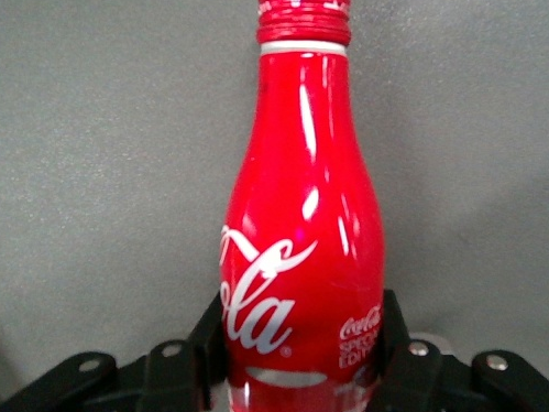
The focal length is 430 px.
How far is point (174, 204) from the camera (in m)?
0.159
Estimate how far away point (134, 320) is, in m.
0.164
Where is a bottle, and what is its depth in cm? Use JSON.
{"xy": [302, 247], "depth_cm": 10.8}
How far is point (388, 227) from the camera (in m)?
0.159
